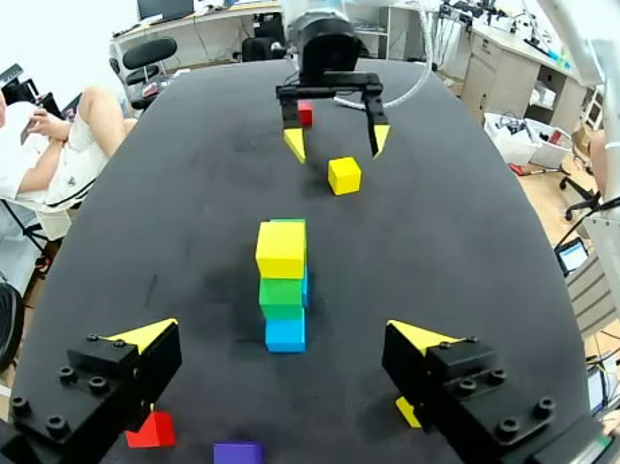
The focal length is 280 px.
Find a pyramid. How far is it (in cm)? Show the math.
Location: (284, 289)
Opposite edges: (258, 285), (307, 285)
Size in pixels = 307 − 258 = 49 px
Physical size ≈ 3.5 cm
Distance from the camera = focal length × physical size ÷ size in pixels = 280 × 3.5 ÷ 49 = 20.0 cm
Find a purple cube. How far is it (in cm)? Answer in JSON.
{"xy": [237, 461], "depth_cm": 14.4}
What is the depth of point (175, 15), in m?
1.960
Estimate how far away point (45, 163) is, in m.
0.859
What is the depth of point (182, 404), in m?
0.198
